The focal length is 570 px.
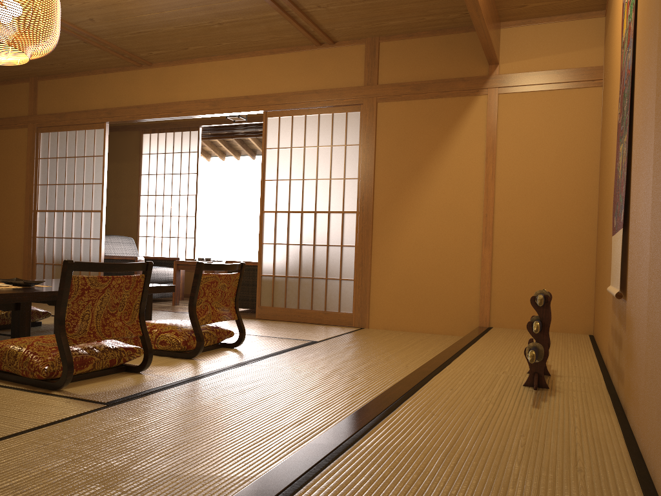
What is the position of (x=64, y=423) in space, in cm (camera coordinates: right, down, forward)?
(-90, 56, 194)

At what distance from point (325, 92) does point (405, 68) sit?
734 millimetres

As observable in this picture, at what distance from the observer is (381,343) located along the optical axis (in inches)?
160

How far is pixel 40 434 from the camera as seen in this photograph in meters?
1.82

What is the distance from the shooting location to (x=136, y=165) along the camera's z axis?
801cm

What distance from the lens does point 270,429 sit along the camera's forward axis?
6.43 feet

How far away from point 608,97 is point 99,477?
351cm

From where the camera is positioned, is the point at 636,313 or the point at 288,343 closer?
the point at 636,313

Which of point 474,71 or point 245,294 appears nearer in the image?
point 474,71

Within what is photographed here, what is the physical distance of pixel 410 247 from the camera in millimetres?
4780

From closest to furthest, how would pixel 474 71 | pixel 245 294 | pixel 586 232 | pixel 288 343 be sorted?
pixel 288 343
pixel 586 232
pixel 474 71
pixel 245 294

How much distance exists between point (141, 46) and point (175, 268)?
2.32m

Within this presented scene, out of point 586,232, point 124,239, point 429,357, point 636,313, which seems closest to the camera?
point 636,313

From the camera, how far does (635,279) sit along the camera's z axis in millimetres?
1851

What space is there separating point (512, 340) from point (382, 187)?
5.76ft

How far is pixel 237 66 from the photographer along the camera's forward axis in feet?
17.9

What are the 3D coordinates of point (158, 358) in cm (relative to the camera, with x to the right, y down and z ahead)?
(-96, 55, 319)

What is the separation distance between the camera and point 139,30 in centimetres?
496

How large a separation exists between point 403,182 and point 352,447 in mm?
3532

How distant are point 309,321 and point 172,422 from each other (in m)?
3.17

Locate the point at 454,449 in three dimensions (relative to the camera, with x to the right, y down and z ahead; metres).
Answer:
(0.33, 0.51, 1.53)

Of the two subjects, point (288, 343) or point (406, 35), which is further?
point (406, 35)

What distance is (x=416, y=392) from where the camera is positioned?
217 centimetres
